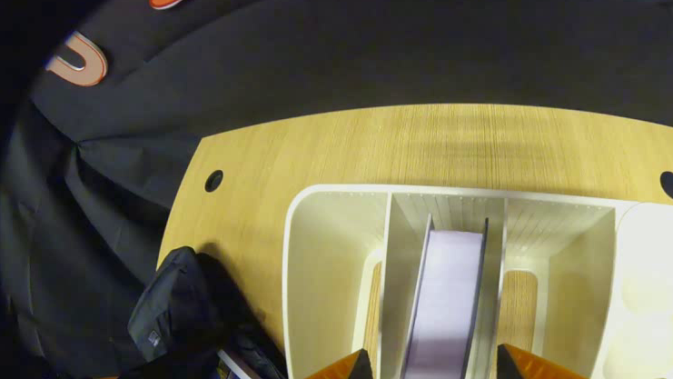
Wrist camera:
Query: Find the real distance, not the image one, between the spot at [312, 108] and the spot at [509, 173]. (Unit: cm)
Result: 35.3 cm.
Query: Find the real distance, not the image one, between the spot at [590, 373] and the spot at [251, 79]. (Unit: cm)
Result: 54.7 cm.
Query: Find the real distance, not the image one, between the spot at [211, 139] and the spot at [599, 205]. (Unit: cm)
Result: 77.2 cm.
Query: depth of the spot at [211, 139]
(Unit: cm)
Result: 70.1 cm.
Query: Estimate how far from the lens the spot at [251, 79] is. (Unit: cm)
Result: 41.7 cm.
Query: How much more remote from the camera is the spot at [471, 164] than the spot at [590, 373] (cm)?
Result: 26.9 cm.
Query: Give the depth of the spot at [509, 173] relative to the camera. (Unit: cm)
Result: 33.5 cm.
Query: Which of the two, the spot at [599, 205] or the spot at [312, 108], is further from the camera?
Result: The spot at [312, 108].
